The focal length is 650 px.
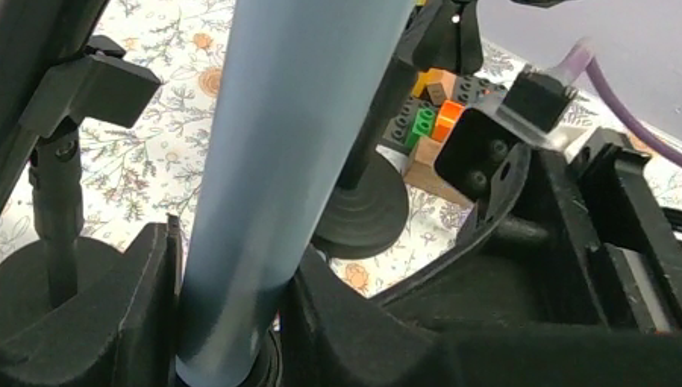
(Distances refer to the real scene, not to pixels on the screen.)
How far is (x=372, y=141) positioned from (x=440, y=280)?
0.271 m

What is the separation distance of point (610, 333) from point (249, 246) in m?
0.069

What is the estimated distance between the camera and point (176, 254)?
12.3 centimetres

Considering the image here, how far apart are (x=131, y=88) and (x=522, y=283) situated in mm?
168

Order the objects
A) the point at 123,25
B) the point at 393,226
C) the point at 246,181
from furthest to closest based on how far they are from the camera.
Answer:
the point at 123,25
the point at 393,226
the point at 246,181

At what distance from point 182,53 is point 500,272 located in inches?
17.29

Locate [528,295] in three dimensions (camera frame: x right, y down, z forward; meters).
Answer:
(0.054, 0.030, 0.206)

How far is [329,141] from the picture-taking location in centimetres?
8.4

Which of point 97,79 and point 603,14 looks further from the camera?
point 603,14

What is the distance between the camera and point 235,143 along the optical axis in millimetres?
87

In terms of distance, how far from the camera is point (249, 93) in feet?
0.262

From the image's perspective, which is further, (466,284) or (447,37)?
(447,37)

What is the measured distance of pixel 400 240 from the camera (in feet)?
1.708

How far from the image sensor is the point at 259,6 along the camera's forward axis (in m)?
0.071

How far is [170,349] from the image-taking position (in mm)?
114

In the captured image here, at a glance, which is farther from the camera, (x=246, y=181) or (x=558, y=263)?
(x=558, y=263)

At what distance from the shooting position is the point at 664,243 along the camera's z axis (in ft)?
0.662

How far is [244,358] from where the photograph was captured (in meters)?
0.130

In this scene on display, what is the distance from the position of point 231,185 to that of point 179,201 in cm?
40.4

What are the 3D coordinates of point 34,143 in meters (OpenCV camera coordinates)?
(-0.116, -0.018, 0.231)

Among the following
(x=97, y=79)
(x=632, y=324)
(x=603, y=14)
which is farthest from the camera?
(x=603, y=14)

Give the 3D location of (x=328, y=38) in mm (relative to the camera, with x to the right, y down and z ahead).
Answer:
(-2, -17, 71)

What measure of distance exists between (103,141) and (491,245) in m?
0.372
